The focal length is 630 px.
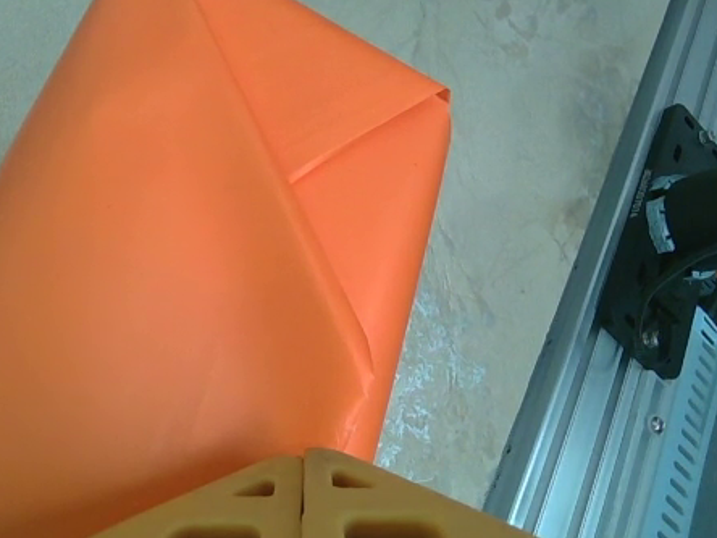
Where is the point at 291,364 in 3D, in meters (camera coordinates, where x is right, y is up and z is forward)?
(-0.010, -0.014, 0.092)

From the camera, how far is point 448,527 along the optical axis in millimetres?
71

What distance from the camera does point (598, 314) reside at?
38.5 centimetres

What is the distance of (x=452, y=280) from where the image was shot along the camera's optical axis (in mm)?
329

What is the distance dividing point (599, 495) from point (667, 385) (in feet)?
0.307

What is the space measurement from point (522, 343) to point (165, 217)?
28.8cm

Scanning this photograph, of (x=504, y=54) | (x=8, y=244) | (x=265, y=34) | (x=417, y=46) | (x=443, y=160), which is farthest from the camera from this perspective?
(x=504, y=54)

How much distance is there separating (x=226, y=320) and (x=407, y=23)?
0.299 m

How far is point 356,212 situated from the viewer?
0.359 feet

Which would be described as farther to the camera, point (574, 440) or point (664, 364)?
point (664, 364)

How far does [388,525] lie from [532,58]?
0.383 metres

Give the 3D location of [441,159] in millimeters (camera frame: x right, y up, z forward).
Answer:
(16, 22, 126)

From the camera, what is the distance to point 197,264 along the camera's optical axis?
9.0 cm

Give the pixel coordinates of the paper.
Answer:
(157, 270)

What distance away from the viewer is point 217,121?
9.5 centimetres

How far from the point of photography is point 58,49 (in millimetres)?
236

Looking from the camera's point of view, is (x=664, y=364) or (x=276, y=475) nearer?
(x=276, y=475)

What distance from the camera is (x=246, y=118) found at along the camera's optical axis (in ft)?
0.320
